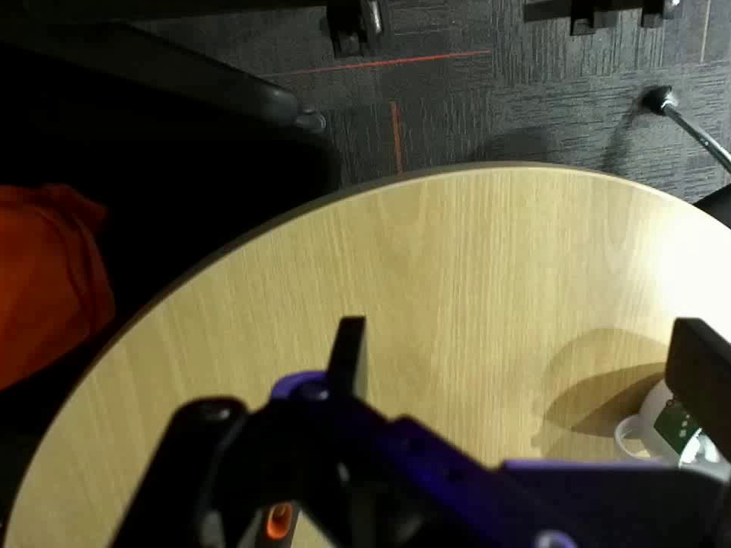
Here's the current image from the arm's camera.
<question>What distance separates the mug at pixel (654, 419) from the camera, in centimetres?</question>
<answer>52.6 centimetres</answer>
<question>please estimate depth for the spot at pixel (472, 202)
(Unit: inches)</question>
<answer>18.1 inches</answer>
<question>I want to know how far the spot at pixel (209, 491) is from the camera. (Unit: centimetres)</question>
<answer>8.9 centimetres</answer>
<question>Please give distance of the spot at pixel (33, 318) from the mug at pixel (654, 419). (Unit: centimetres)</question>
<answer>59.1 centimetres</answer>
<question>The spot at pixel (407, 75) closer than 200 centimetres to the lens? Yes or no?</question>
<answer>yes</answer>
